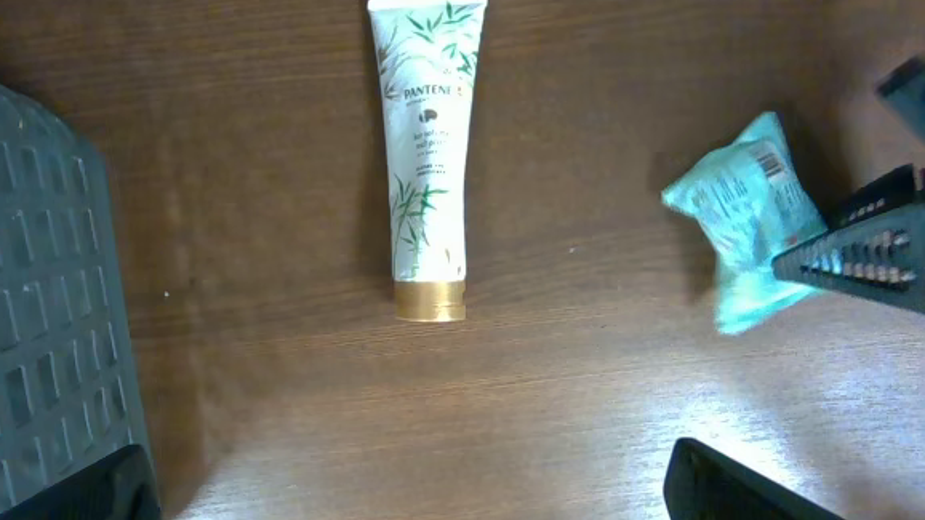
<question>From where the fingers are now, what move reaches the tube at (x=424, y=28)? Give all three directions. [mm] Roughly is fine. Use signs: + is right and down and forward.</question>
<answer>+6, -76, +301</answer>
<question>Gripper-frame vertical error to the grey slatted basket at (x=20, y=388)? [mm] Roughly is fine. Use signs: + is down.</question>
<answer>+78</answer>
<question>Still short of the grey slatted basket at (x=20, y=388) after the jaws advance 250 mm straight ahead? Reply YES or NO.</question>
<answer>NO.</answer>
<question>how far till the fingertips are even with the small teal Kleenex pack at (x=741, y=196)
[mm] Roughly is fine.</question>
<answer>258</answer>
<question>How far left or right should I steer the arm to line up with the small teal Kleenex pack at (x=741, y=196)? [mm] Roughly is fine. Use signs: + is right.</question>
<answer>+213</answer>
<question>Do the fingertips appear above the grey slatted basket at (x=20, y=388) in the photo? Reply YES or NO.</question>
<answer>NO.</answer>
